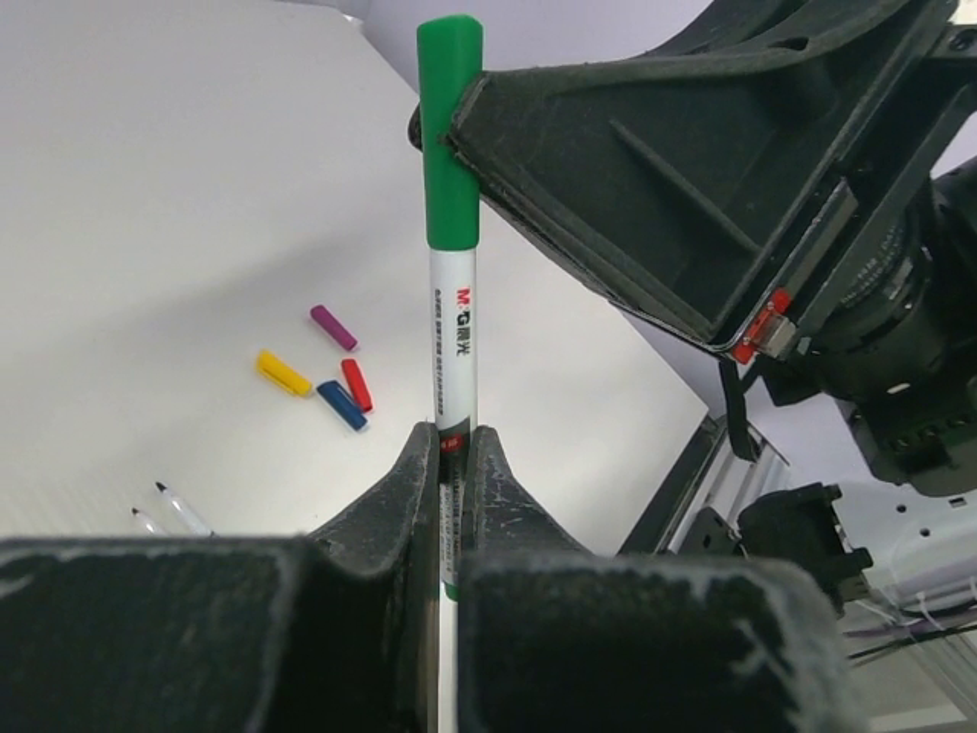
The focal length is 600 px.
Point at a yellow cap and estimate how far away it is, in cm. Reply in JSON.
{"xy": [272, 367], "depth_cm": 40.6}
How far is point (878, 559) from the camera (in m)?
0.378
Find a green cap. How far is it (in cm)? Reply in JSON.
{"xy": [449, 41], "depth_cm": 10.1}
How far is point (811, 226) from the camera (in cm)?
13.6
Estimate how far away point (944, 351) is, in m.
0.216
